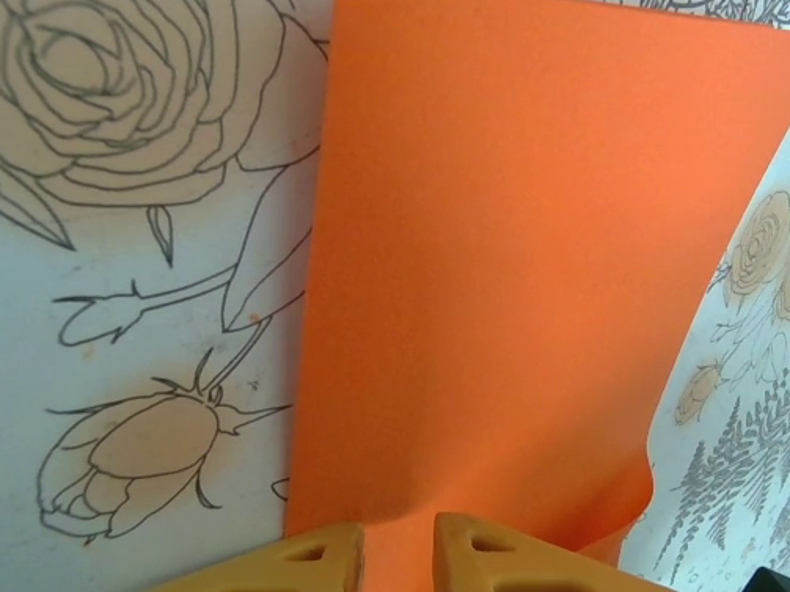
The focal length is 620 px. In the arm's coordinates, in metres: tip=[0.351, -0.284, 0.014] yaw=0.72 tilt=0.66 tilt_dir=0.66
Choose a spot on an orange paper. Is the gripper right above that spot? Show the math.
Orange paper: at (542, 162)
Spot straight below the gripper: (386, 535)
Error right in the image ≈ 0.026 m
Error up in the image ≈ 0.054 m
Image right, in the arm's axes = (cos(yaw), sin(yaw)) = (cos(0.72), sin(0.72)) = (0.752, 0.659)
Image up, in the arm's axes = (-sin(yaw), cos(yaw)) = (-0.659, 0.752)
Move = error right * image right + error up * image up = 0.026 * (0.752, 0.659) + 0.054 * (-0.659, 0.752) = (-0.016, 0.058) m
New position = tip + move = (0.351, -0.284) + (-0.016, 0.058) = (0.335, -0.226) m
Length of the move = sqrt((-0.016)^2 + 0.058^2) = 0.060 m
Lined up (within 0.02 m)? 0.060 >= 0.02, so no
